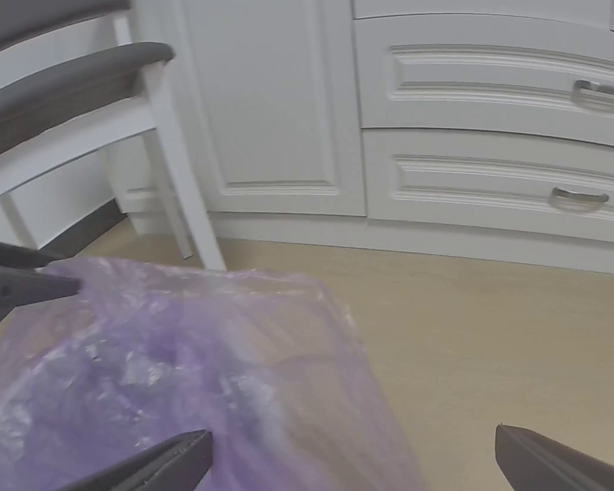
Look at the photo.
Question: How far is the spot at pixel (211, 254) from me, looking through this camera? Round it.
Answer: 42 cm

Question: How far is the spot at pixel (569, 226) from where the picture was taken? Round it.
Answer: 45 cm

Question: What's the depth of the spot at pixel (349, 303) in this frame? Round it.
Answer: 54 cm

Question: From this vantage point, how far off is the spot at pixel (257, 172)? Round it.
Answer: 67 cm

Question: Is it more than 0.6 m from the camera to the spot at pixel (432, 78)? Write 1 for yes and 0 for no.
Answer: 0

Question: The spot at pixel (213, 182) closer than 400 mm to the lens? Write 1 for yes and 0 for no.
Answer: 0

